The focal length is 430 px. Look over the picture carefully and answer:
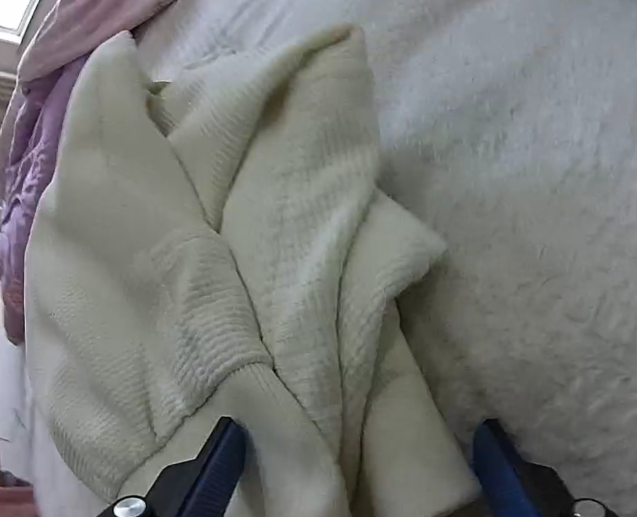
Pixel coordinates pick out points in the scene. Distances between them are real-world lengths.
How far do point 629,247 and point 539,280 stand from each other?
0.101ft

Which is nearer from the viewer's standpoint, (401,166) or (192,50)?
(401,166)

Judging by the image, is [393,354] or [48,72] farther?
[48,72]

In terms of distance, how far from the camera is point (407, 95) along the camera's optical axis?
17.1 centimetres

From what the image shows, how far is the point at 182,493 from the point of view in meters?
0.080

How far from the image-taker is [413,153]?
163 millimetres

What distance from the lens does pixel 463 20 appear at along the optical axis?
156 mm

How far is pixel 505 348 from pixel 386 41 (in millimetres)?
151

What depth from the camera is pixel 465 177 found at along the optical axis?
14.4cm

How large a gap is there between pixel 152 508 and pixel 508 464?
83 millimetres

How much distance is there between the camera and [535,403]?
11.0 cm

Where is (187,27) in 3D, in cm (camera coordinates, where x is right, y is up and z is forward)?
(-14.7, 25.9, 40.8)

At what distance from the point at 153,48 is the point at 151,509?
0.564 meters

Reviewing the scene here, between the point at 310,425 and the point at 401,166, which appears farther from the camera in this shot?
the point at 401,166

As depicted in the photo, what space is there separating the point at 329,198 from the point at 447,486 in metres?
0.091

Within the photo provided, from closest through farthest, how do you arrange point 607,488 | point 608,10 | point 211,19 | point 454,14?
point 607,488 → point 608,10 → point 454,14 → point 211,19

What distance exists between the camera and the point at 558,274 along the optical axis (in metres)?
0.114

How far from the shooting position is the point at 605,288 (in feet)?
0.336

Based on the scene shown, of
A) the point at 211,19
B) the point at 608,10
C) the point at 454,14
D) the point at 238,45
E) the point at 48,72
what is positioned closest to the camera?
the point at 608,10

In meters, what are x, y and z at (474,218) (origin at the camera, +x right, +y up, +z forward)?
(0.053, 0.015, 0.139)

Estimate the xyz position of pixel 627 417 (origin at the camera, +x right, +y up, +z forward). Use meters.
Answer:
(0.086, -0.042, 0.089)

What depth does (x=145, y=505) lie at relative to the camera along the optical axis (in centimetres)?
7.1

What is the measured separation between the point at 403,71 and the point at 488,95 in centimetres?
4.6
